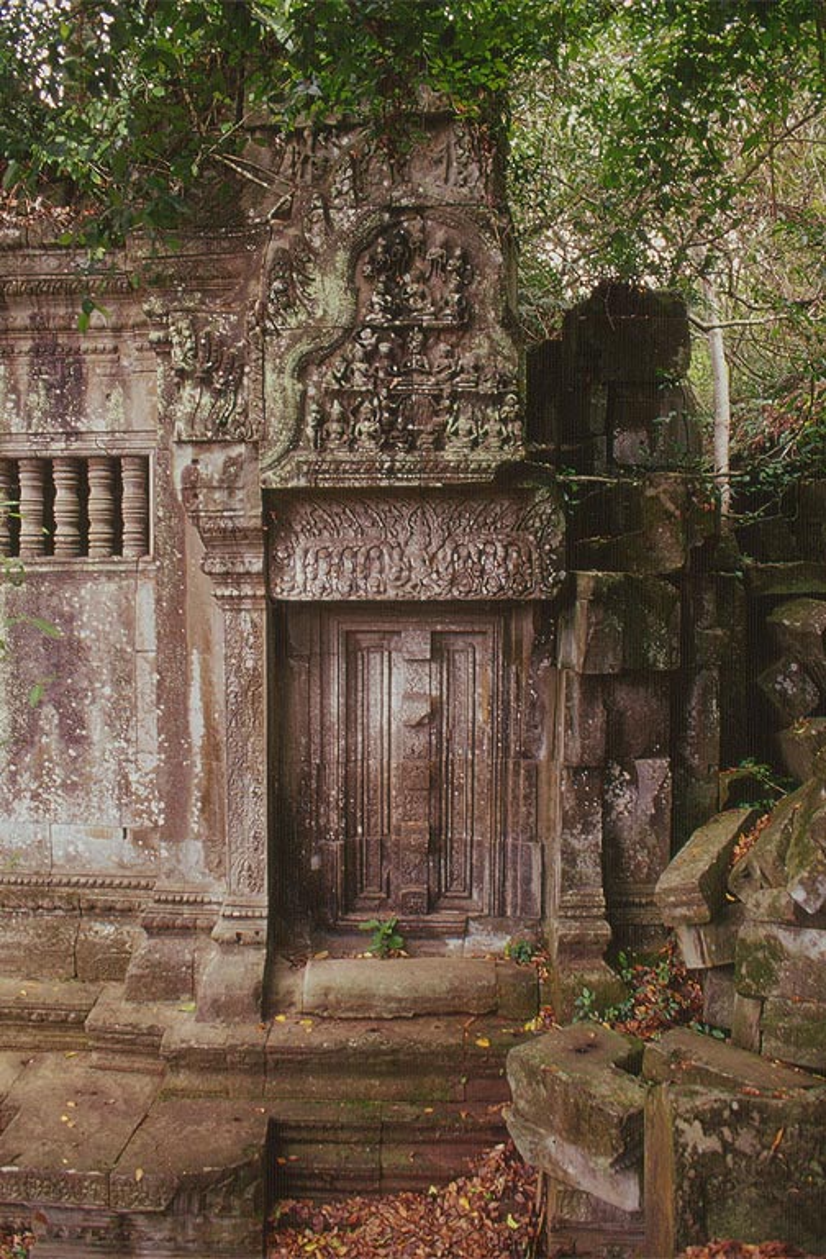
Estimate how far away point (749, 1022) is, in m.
3.797
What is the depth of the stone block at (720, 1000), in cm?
425.4
